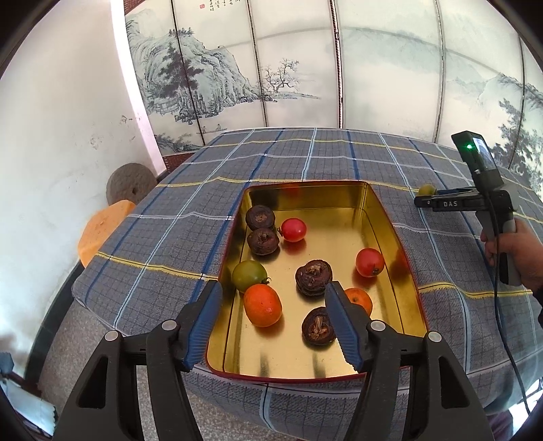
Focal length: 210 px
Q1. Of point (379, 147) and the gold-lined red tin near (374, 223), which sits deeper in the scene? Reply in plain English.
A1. Depth comparison of point (379, 147) and the gold-lined red tin near (374, 223): the farther is point (379, 147).

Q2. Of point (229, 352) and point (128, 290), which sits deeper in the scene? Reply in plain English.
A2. Depth comparison of point (229, 352) and point (128, 290): the farther is point (128, 290).

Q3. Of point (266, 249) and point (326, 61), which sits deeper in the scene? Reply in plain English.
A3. Depth comparison of point (266, 249) and point (326, 61): the farther is point (326, 61).

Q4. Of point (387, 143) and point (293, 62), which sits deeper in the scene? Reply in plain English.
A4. Depth comparison of point (387, 143) and point (293, 62): the farther is point (293, 62).

